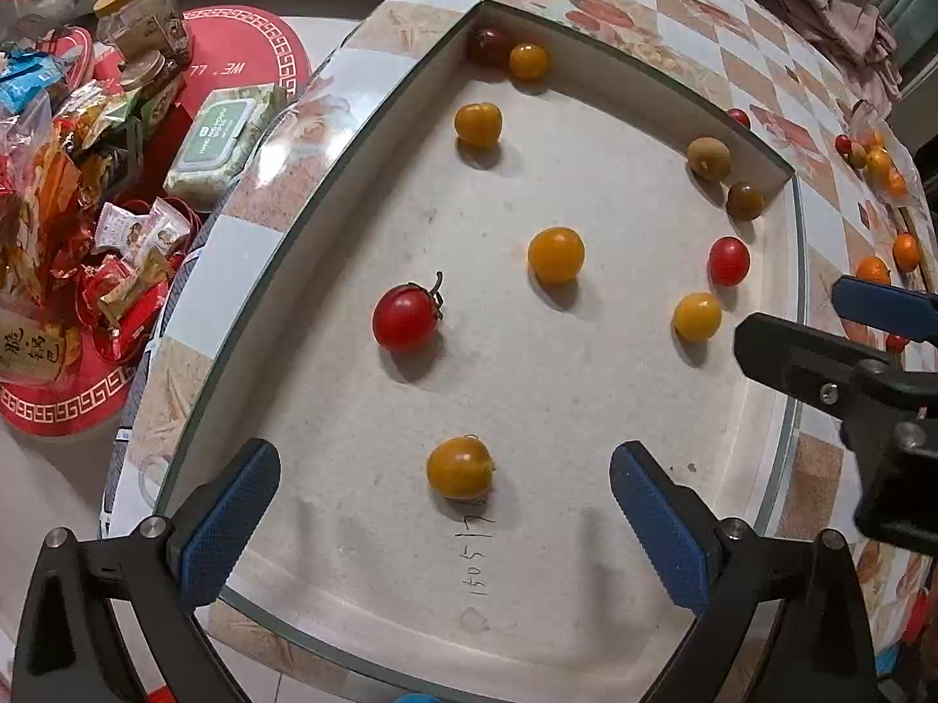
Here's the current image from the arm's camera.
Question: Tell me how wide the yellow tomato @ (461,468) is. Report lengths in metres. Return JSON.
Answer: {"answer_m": 0.022}

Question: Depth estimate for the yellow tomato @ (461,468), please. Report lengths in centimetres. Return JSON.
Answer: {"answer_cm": 11.9}

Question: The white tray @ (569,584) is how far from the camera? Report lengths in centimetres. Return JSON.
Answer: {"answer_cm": 12.7}

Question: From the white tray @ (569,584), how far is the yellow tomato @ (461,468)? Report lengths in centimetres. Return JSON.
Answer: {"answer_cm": 7.1}

